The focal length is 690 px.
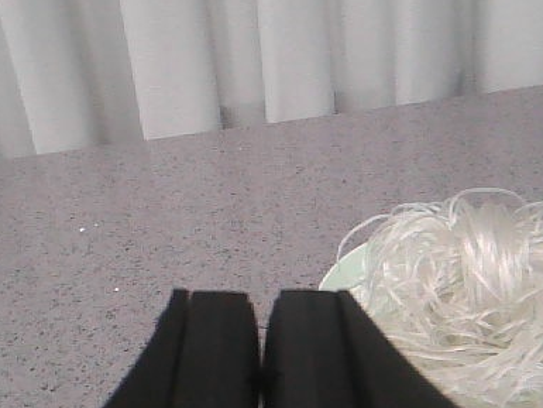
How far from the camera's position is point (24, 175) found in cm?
68.0

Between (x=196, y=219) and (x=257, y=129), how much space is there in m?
0.189

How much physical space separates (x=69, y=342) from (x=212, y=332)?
0.358 meters

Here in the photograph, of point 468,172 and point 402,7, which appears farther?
point 402,7

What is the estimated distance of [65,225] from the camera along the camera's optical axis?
1.888 ft

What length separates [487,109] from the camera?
0.688m

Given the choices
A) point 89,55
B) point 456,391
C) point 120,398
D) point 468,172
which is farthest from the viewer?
point 89,55

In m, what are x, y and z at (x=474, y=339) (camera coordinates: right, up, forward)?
(0.095, -0.063, 0.329)

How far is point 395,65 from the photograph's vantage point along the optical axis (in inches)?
28.64

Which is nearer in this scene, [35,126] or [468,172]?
[468,172]

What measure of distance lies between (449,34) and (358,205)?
0.281 m

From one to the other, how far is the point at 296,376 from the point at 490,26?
70.3cm

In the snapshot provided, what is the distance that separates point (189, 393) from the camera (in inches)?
3.44

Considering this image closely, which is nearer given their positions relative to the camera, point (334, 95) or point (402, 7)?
point (402, 7)

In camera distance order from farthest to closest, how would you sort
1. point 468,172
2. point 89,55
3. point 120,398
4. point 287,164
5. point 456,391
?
point 89,55, point 287,164, point 468,172, point 456,391, point 120,398

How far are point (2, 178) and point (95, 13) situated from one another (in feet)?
0.624

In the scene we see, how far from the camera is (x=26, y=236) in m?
0.566

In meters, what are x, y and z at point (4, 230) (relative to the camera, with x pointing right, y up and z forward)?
(-0.222, -0.022, 0.578)

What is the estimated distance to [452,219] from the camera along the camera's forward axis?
0.362m

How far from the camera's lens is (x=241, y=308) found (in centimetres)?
10.9

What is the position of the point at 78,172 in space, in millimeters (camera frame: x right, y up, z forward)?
(-187, 30, 667)

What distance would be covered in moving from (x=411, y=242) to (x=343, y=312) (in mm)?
261

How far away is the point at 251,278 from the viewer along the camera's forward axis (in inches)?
18.55
